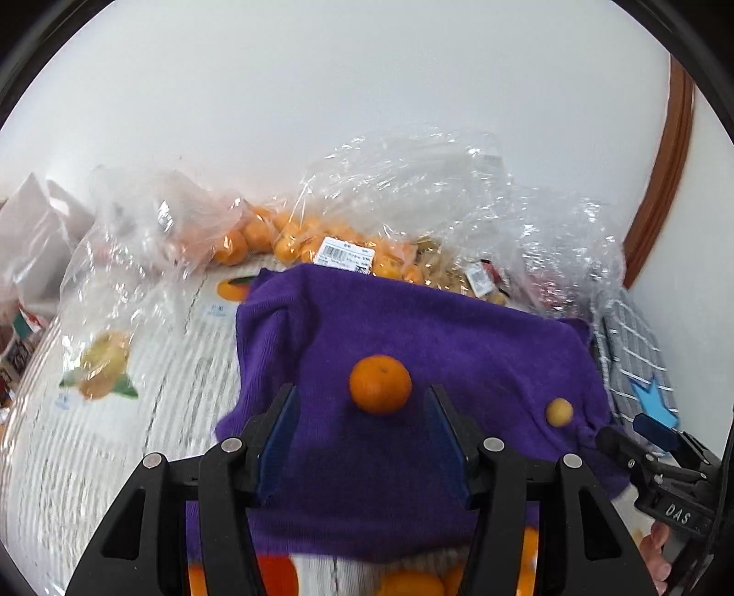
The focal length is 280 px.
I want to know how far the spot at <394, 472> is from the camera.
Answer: About 6.3 in
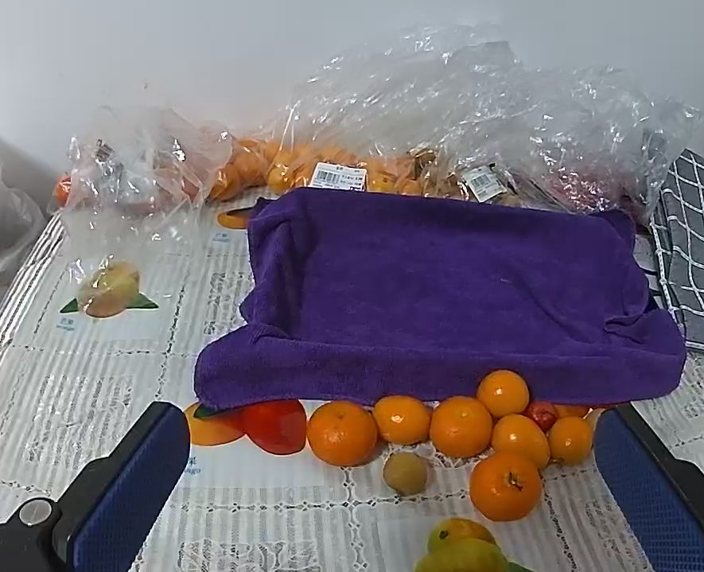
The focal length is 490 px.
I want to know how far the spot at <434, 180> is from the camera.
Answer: About 20.3 in
